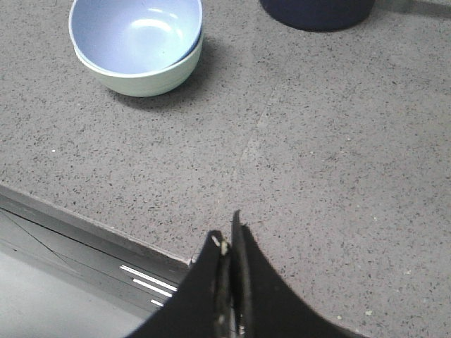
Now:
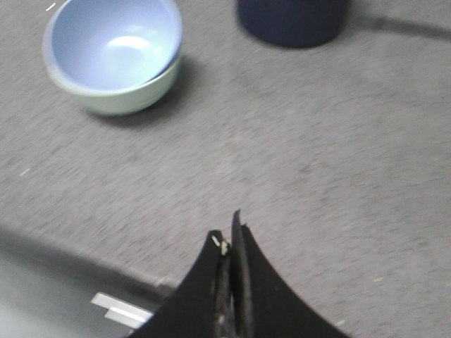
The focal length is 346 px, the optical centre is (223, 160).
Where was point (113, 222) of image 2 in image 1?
[139, 204]
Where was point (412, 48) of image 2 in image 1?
[445, 34]
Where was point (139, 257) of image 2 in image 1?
[166, 240]
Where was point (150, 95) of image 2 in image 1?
[176, 77]
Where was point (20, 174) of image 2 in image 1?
[46, 154]
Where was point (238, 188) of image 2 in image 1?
[264, 174]
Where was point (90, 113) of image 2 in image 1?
[114, 94]
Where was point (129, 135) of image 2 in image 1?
[153, 118]
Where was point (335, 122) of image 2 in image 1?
[364, 109]
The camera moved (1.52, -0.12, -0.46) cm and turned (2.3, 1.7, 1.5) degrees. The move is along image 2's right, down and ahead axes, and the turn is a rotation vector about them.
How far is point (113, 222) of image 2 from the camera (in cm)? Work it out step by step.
Match in image 1: (139, 204)
Lens distortion: small
Corrected for the turn = (139, 204) rotated by (-2.3, -1.7, -1.5) degrees = (129, 221)
Disparity in x = 129 - 113 = 16 px
Pixels from centre = 129 - 223 = -94 px
Depth = (focal length * move right - pixels from centre * move ahead) / disparity = (346 * 1.52 - (-94) * (-0.46)) / 16 = (525.92 - 43.24) / 16 = 482.68 / 16 = 30.2 cm
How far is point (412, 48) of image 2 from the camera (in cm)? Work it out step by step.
Match in image 1: (445, 34)
Lens distortion: small
Corrected for the turn = (445, 34) rotated by (-2.3, -1.7, -1.5) degrees = (425, 46)
Disparity in x = 425 - 412 = 13 px
Pixels from centre = 425 - 223 = 202 px
Depth = (focal length * move right - pixels from centre * move ahead) / disparity = (346 * 1.52 - 202 * (-0.46)) / 13 = (525.92 - (-92.92)) / 13 = 618.84 / 13 = 47.6 cm
